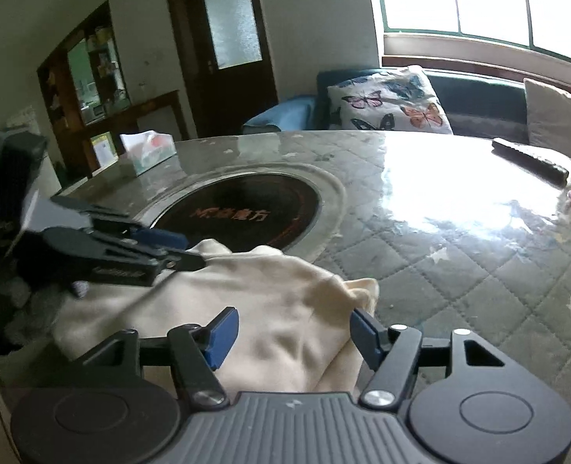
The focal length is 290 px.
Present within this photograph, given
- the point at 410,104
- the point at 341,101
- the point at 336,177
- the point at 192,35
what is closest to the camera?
the point at 336,177

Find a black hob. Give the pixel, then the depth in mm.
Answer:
(239, 211), 365 mm

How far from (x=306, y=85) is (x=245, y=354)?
2043 millimetres

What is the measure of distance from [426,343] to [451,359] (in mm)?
16

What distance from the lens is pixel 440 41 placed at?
5.638 ft

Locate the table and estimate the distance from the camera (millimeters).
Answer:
[469, 270], 210 millimeters

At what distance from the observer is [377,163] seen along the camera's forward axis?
0.417 m

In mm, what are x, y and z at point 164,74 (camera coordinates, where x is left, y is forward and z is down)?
(1096, 2180, -1435)

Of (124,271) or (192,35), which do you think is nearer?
(124,271)

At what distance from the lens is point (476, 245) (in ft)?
0.764

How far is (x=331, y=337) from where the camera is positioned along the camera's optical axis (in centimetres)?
16.7

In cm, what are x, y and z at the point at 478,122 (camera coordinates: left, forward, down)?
(-115.9, 138.3, -68.3)

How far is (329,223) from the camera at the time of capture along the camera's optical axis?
305mm

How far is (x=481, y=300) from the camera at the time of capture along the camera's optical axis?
0.182 metres

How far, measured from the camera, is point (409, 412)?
0.158 feet

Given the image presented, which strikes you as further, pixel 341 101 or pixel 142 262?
pixel 341 101

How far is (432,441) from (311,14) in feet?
7.029

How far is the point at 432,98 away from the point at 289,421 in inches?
66.56

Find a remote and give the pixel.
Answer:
(531, 161)

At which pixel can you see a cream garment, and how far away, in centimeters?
(274, 305), 19.3 centimeters

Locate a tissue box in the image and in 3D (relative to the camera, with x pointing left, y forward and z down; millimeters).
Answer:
(147, 151), at (307, 580, -182)

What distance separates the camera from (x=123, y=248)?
0.621ft
